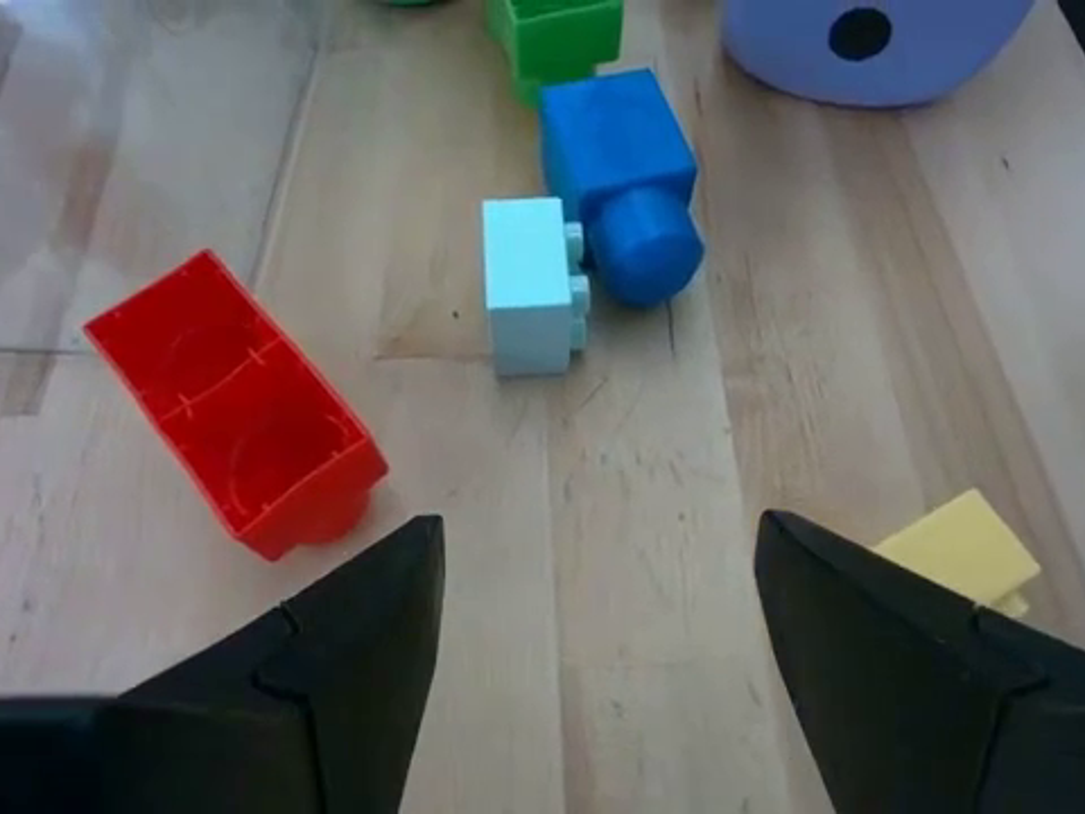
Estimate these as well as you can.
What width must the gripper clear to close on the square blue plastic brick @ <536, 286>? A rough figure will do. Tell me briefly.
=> To fit around the square blue plastic brick @ <536, 286>, the fingers should spread 1 inch.
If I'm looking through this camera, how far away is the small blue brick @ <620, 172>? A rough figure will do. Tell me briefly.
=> The estimated depth of the small blue brick @ <620, 172> from the camera is 7 inches.
